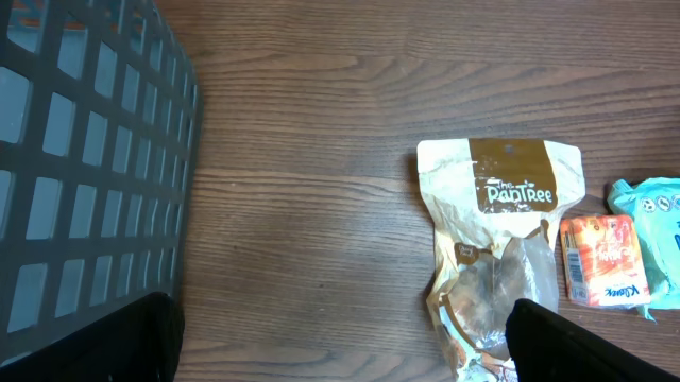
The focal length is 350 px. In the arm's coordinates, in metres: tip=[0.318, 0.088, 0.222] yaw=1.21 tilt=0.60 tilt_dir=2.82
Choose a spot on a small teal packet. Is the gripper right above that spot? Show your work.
Small teal packet: at (648, 201)
Spot straight below the gripper: (347, 263)
Error right in the image ≈ 0.264 m
Error up in the image ≈ 0.057 m
Image right, in the arm's axes = (cos(yaw), sin(yaw)) = (cos(1.21), sin(1.21)) = (0.353, 0.936)
Image up, in the arm's axes = (-sin(yaw), cos(yaw)) = (-0.936, 0.353)
Move = error right * image right + error up * image up = 0.264 * (0.353, 0.936) + 0.057 * (-0.936, 0.353) = (0.040, 0.267) m
Goal = tip + move = (0.318, 0.088) + (0.040, 0.267) = (0.358, 0.355) m
Length of the move = sqrt(0.040^2 + 0.267^2) = 0.270 m
Lined up (within 0.02 m)? 0.270 >= 0.02, so no
